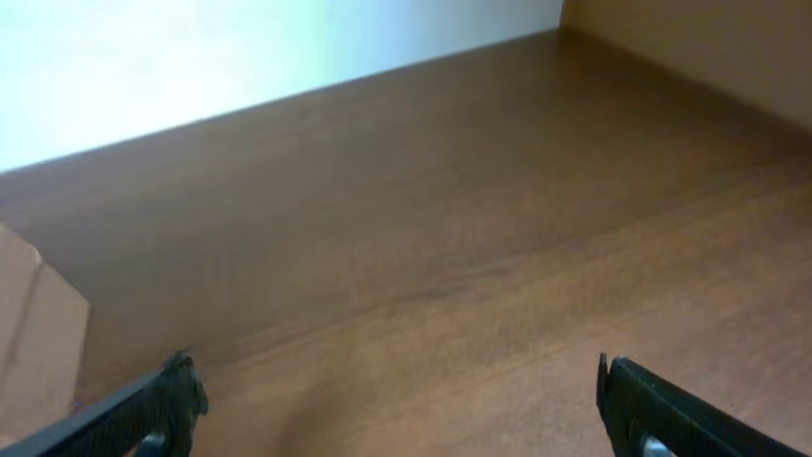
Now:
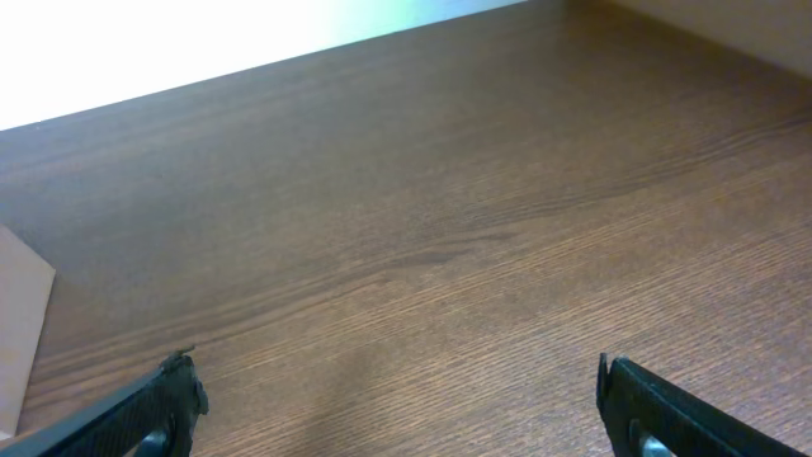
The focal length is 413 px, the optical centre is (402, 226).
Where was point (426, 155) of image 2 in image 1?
[428, 193]
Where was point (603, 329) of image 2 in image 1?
[586, 361]
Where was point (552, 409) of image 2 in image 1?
[540, 434]
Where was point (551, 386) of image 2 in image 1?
[539, 414]
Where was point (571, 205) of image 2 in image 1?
[560, 242]
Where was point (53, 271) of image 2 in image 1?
[88, 304]
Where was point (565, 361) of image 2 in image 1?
[552, 390]
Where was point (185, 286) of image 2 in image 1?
[208, 319]
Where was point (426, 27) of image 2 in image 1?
[427, 64]
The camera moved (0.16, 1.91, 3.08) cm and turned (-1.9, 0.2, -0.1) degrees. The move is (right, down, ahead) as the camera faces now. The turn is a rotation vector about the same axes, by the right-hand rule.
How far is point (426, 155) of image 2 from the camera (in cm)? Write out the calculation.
In image 1: (428, 193)
Lens distortion: small
With the camera's turn undone = (428, 193) rotated by (1.9, -0.2, 0.1) degrees = (427, 179)
Disparity in y = 179 − 155 = 24 px
Pixels from centre = 179 − 226 = -47 px
Depth = (focal length × move down − pixels from centre × move ahead) ÷ disparity = (413 × 1.91 − (-47) × 3.08) ÷ 24 = (788.83 − (-144.76)) ÷ 24 = 933.59 ÷ 24 = 38.9 cm
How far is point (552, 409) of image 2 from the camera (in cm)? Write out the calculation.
In image 1: (540, 434)
Lens distortion: small
With the camera's turn undone = (540, 434) rotated by (1.9, -0.2, 0.1) degrees = (536, 417)
Disparity in x = 536 − 552 = -16 px
Pixels from centre = 536 − 402 = 134 px
Depth = (focal length × move right − pixels from centre × move ahead) ÷ disparity = (413 × 0.16 − 134 × 3.08) ÷ (-16) = (66.08 − 412.72) ÷ (-16) = -346.64 ÷ (-16) = 21.7 cm
